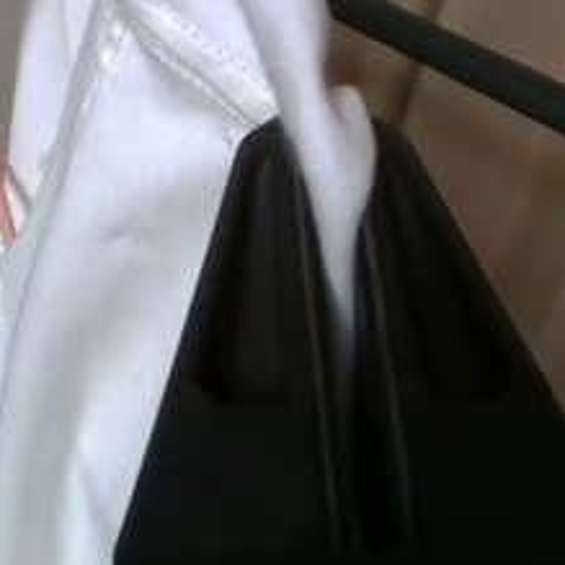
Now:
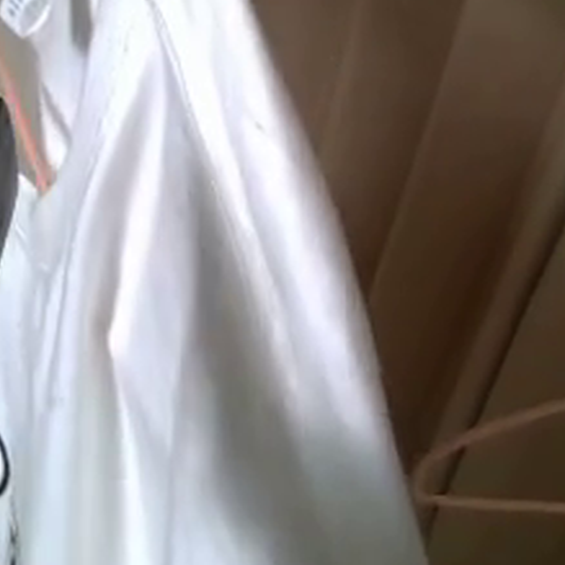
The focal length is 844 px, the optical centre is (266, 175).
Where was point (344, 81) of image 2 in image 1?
hidden
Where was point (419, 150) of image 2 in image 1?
hidden
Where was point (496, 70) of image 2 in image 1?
hidden
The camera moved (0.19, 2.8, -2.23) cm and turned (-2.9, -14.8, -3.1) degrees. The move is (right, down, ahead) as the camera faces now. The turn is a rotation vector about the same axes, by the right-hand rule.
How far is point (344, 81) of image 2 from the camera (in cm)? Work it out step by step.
Match in image 1: hidden, so can't triangulate
Depth: about 114.0 cm
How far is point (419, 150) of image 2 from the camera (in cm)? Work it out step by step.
Match in image 1: hidden, so can't triangulate
Depth: about 100.8 cm
